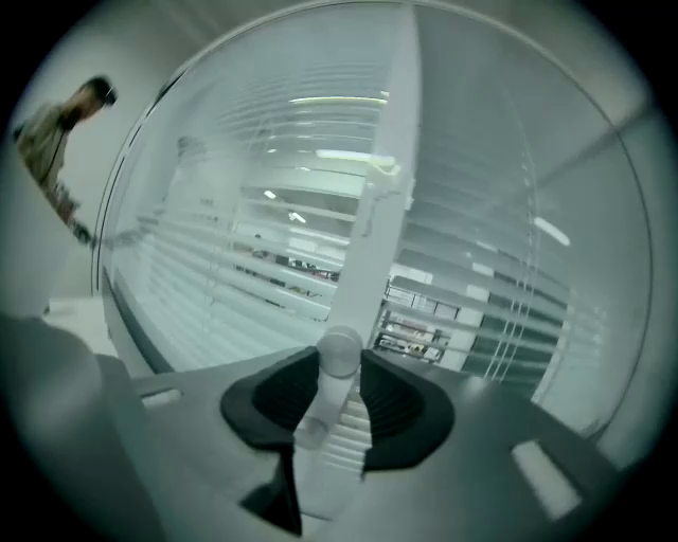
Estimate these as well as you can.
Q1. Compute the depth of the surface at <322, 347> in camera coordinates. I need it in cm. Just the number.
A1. 10.2

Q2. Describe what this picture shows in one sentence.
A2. A fisheye view from a gripper with black fingers faces a window with pale horizontal blinds, while a dark-haired person stands at the left.

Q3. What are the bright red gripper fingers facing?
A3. The fingers are black, and they face window blinds.

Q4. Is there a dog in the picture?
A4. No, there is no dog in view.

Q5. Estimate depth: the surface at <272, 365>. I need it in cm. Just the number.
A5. 7.2

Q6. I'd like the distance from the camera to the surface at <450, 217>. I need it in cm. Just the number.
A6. 9.8

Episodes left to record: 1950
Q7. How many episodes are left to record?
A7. 1950 episodes

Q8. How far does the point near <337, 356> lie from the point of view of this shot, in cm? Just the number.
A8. 10.1

